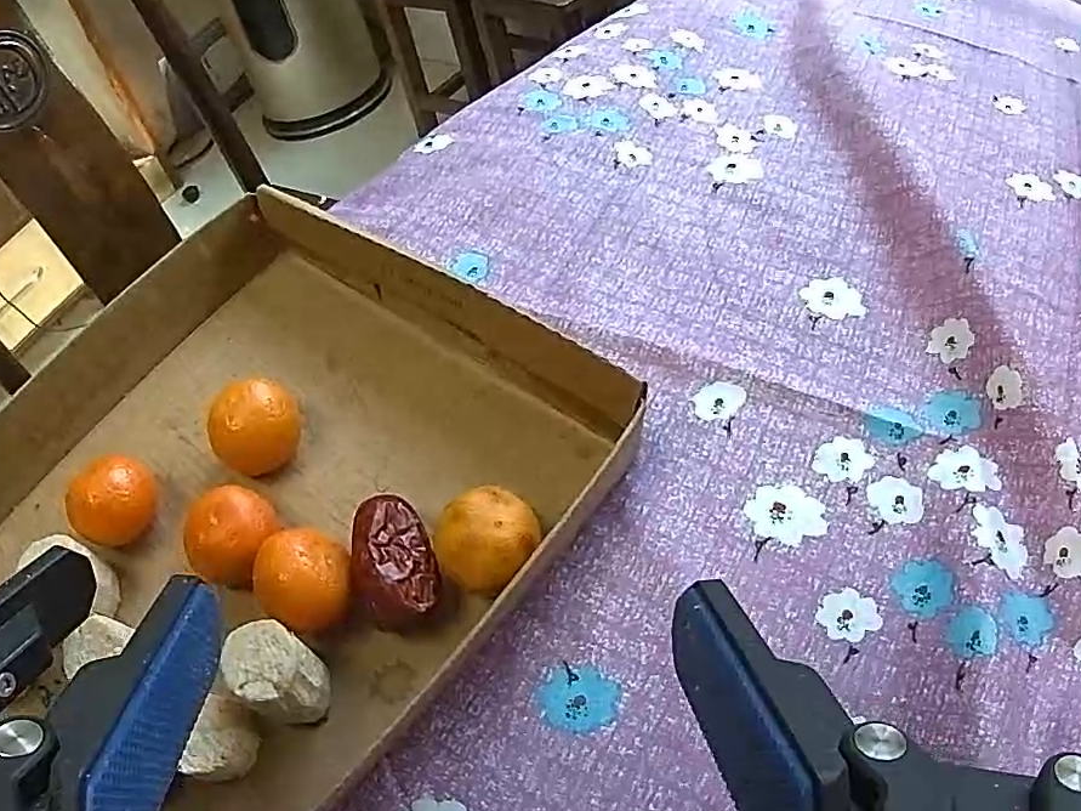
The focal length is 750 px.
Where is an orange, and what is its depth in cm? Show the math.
Position in the image: (256, 413)
Edge pixels: (206, 427), (301, 427)
Span in the image = 301 - 206 = 95 px
Real span ≈ 3.5 cm
Distance from the camera = focal length * real span / span in the image = 750 * 3.5 / 95 = 27.6 cm
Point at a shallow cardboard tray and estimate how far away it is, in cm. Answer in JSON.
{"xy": [431, 391], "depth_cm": 28.6}
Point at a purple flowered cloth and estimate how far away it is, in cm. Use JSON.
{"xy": [997, 424], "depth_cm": 21.1}
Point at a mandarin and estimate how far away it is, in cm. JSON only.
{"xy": [114, 495], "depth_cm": 24.8}
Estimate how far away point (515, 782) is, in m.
0.197
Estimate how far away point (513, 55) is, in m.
1.371
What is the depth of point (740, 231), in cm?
30.9
